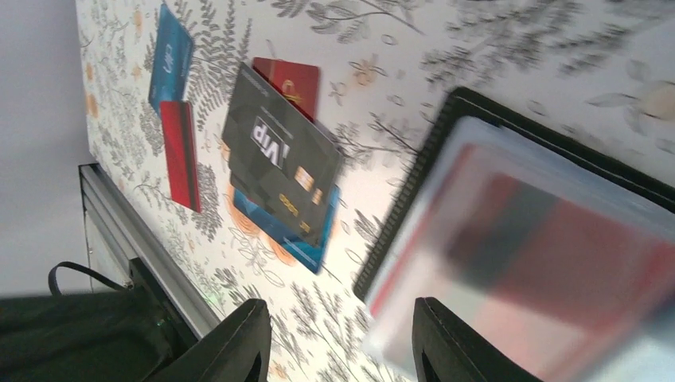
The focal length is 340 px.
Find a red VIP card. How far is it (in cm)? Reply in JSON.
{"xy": [177, 111], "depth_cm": 26.3}
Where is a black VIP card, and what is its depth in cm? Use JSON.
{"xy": [284, 154], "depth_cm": 18.3}
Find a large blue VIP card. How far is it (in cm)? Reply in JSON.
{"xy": [174, 47], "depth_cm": 24.7}
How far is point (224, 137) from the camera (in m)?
0.219
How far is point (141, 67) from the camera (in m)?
0.294
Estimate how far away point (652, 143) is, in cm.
8.8
